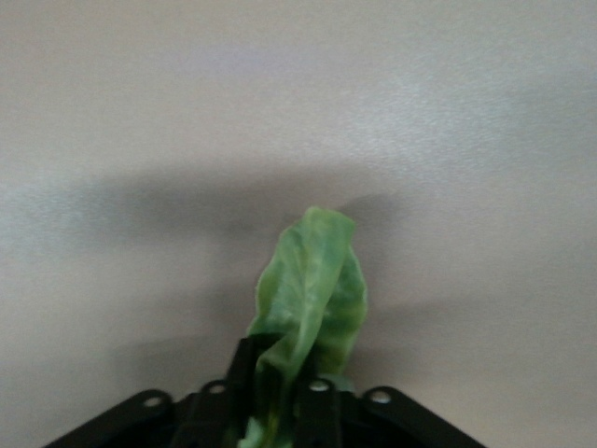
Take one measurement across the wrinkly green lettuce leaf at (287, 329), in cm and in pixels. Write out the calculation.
Physical size ~ 3.9 cm
Edges: (252, 322), (353, 342)
Size in the image = sqrt((353 - 252)**2 + (342 - 322)**2) = 103 px
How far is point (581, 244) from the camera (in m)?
0.144
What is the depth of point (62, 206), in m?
0.152
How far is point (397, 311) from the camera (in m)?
0.151
